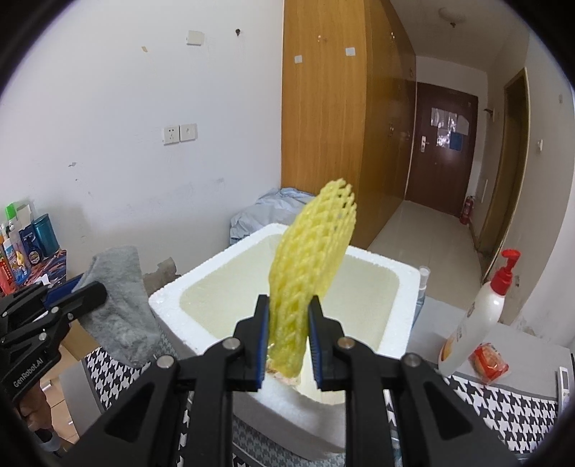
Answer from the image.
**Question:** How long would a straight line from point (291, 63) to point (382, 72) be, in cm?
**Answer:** 62.7

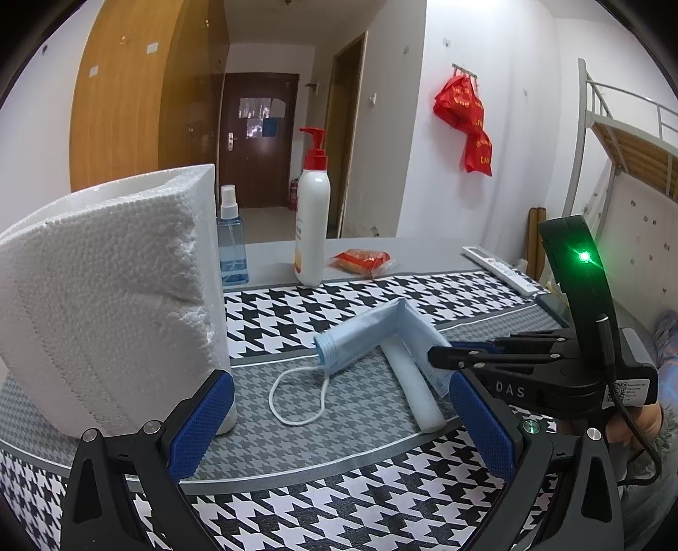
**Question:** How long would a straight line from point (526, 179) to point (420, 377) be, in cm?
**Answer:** 214.0

